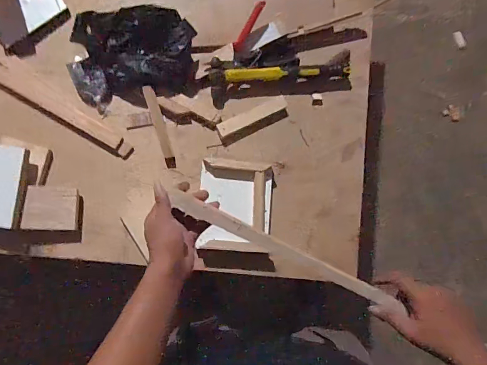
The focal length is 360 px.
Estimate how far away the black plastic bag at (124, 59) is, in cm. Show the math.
Endpoints: (67, 66), (197, 66)
Physical size ≈ 25.3 cm
Size in the image = 197 − 67 = 130 px
Distance = focal length × physical size / size in the image = 360 × 25.3 / 130 = 70.1 cm
